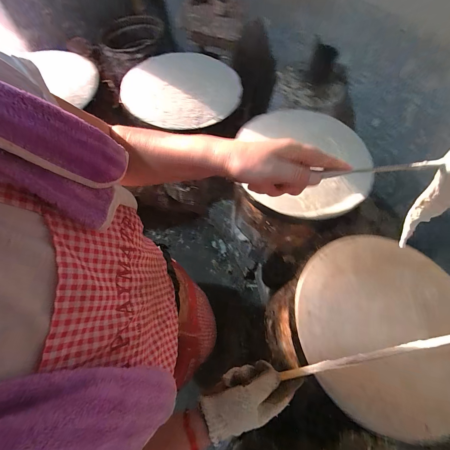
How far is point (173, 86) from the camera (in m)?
0.775
